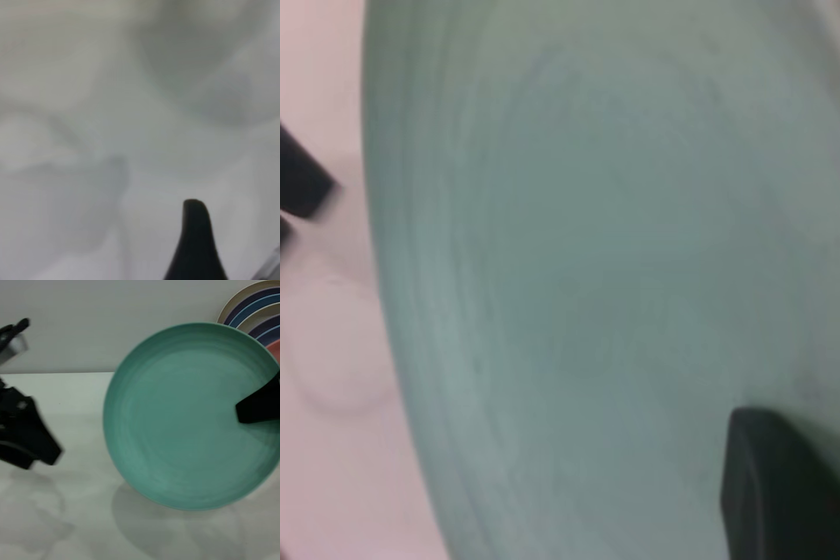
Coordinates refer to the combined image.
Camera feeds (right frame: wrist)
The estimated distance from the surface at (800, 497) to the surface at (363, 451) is 34.5 centimetres.
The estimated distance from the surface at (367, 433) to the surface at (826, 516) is 35.1 centimetres.
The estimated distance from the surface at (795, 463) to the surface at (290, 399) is 40.5 centimetres.
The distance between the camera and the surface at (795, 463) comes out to 10.5 centimetres.
